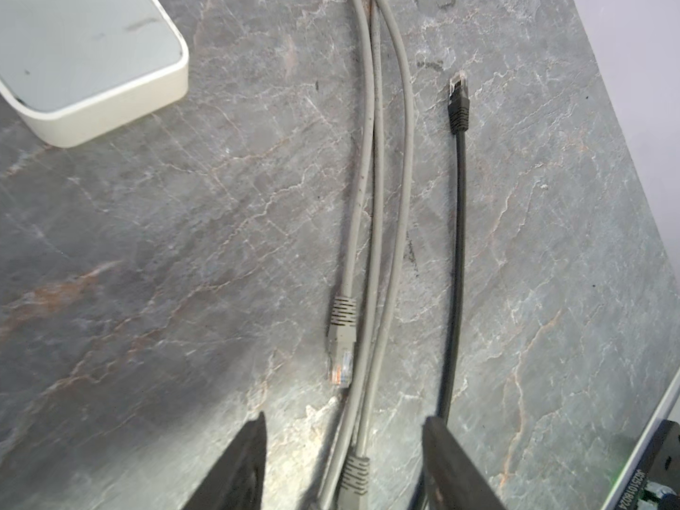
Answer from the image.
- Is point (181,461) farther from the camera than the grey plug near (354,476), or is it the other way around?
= grey plug near (354,476)
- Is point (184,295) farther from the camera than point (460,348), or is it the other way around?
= point (460,348)
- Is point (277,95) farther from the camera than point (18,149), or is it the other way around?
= point (277,95)
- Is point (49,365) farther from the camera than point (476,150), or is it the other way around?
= point (476,150)
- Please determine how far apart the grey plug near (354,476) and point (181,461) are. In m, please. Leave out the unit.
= 0.082
